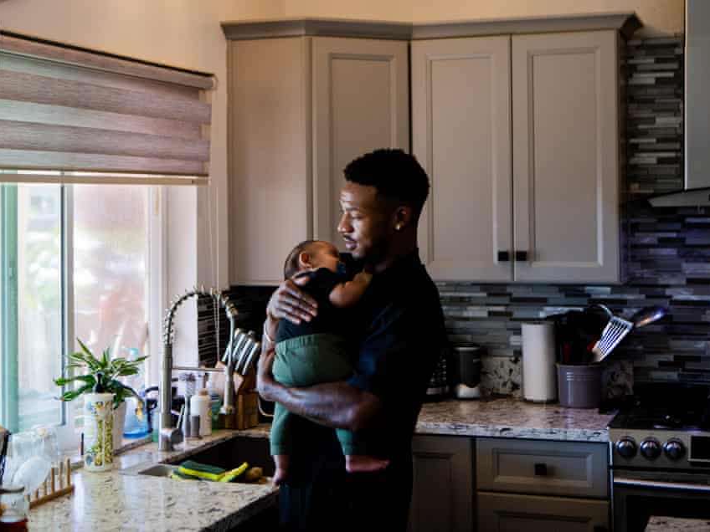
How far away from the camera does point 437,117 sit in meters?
3.55

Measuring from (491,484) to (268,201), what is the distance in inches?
51.5

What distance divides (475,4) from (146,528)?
2.57 metres

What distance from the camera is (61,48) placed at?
2.77 metres

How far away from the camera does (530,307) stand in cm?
383

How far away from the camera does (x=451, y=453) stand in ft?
10.6

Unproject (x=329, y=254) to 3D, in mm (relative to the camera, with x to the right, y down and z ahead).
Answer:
(-60, -26, 2244)

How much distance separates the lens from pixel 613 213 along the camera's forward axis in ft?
11.1

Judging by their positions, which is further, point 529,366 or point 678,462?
point 529,366

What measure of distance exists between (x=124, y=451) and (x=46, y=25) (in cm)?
129

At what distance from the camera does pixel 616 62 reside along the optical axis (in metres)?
3.40

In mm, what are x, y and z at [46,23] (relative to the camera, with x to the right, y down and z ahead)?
(-878, -692, 2728)

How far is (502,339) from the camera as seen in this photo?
12.7 feet

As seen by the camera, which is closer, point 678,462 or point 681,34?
point 678,462

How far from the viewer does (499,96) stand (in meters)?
3.50

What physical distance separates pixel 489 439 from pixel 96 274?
141cm

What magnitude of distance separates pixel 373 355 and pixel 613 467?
5.42 feet

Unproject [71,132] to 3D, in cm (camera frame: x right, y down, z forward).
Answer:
(-82, -39, 279)

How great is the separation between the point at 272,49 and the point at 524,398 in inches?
64.1

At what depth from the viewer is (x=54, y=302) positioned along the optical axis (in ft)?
9.67
